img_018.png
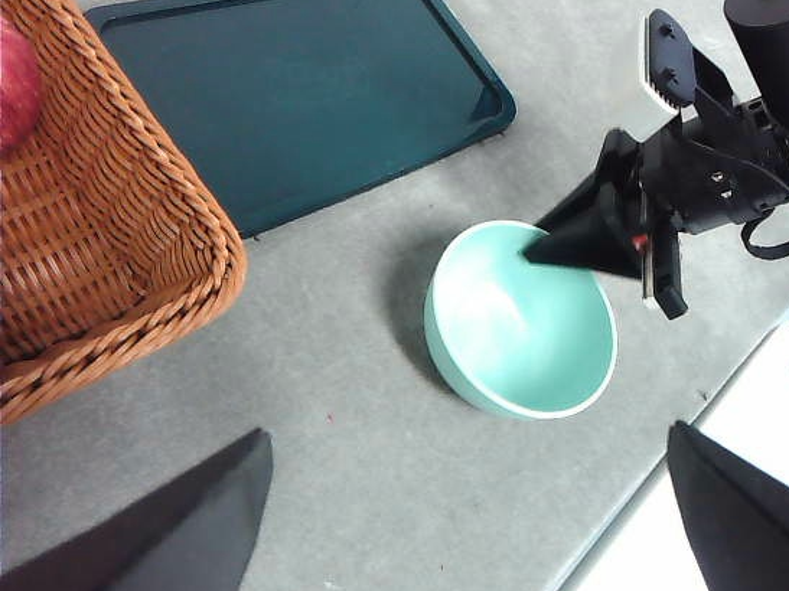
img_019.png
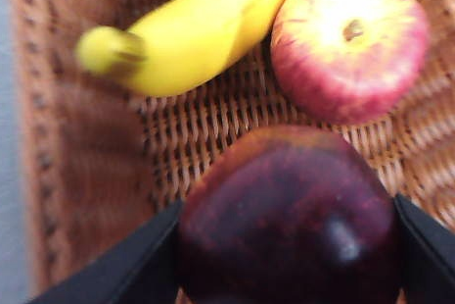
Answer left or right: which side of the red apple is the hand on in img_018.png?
right
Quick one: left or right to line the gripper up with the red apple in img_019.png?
right
